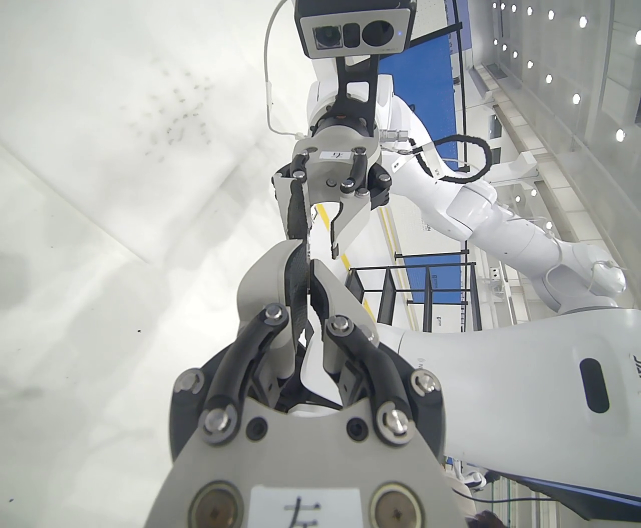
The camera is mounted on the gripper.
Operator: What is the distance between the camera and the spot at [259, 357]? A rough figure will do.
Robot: roughly 79 millimetres
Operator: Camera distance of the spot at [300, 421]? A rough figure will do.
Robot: roughly 60 millimetres
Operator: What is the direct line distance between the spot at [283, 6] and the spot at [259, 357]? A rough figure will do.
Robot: roughly 632 millimetres
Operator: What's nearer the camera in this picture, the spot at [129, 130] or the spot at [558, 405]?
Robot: the spot at [129, 130]
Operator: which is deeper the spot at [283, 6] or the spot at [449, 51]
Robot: the spot at [449, 51]
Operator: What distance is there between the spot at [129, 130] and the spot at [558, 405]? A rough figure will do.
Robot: roughly 591 millimetres
